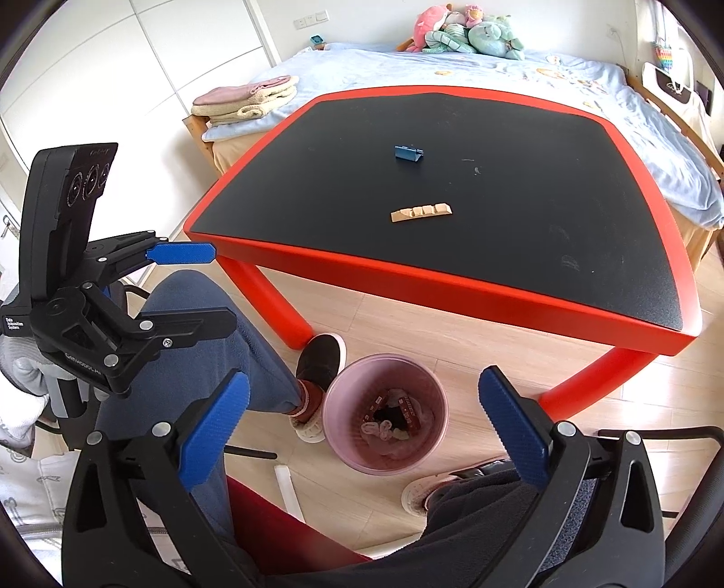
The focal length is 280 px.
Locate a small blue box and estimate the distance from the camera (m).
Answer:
(408,154), 0.319 m

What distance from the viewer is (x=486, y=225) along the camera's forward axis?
0.239 meters

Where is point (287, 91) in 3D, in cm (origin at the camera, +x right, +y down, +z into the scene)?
(-26.8, -72.6, 78.1)

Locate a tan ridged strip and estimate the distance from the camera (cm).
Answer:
(422, 213), 26.1 cm

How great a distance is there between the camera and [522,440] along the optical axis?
6.9cm

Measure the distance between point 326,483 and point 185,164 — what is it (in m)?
1.641

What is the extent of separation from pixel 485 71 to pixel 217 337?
1158mm

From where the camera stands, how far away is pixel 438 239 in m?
0.243

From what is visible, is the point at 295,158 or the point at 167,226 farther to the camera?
the point at 167,226

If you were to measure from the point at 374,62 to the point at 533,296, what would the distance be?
4.391 feet

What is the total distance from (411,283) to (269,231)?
0.177m

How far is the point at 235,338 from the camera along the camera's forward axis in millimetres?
300

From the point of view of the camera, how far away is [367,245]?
258 mm

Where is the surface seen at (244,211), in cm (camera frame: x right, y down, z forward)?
(-16.2, -11.2, 34.8)

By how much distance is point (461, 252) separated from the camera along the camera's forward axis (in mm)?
229

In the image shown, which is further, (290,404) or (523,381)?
(523,381)

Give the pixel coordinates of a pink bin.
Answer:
(430,407)

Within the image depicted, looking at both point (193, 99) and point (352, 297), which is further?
point (193, 99)

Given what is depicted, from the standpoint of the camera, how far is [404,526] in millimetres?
447

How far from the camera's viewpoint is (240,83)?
4.388 ft
